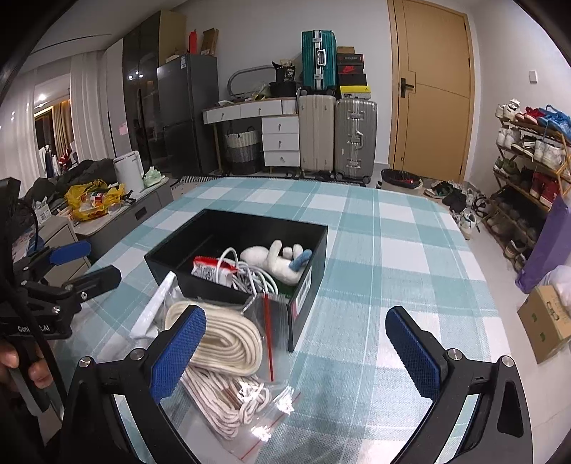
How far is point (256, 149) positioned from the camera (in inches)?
77.63

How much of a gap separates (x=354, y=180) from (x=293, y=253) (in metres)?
1.723

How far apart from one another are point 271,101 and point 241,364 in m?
1.973

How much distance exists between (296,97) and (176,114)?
4.263 feet

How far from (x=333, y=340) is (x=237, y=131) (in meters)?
2.478

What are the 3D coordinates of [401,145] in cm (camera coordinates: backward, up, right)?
(-190.9, 105.5, 108.6)

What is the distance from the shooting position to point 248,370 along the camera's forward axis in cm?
14.8

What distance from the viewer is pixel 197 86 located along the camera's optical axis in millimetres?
1633

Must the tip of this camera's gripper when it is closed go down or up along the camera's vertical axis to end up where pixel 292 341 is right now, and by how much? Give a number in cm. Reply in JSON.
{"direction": "down", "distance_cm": 4.7}

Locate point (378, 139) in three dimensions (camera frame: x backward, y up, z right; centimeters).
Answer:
(-195.2, 111.2, 84.5)

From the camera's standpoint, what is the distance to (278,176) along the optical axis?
1944 mm

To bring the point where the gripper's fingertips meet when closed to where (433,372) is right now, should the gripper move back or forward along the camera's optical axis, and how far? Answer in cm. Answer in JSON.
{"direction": "back", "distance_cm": 7.0}

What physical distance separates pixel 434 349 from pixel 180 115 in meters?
2.553

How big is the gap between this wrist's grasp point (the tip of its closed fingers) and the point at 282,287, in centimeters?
10.6

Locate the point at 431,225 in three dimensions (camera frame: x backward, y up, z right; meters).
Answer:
(-0.380, 0.044, 0.271)

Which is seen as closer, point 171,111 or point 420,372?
point 420,372

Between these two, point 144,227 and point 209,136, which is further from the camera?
point 209,136

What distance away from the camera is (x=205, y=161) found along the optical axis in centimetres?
209.2

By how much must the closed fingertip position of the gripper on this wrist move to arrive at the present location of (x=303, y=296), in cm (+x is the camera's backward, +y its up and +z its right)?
(-5.5, -0.5, 0.5)

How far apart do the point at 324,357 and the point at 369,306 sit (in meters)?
0.082

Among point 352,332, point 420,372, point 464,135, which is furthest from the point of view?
point 464,135

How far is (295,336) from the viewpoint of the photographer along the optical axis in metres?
0.186

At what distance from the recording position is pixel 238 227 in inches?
11.07

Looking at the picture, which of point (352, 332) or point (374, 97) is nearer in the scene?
point (352, 332)

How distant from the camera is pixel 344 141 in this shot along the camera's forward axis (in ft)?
5.348

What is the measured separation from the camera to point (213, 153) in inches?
84.68

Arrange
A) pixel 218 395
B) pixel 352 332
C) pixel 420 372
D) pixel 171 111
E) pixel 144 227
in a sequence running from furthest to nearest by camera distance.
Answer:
1. pixel 171 111
2. pixel 144 227
3. pixel 352 332
4. pixel 218 395
5. pixel 420 372
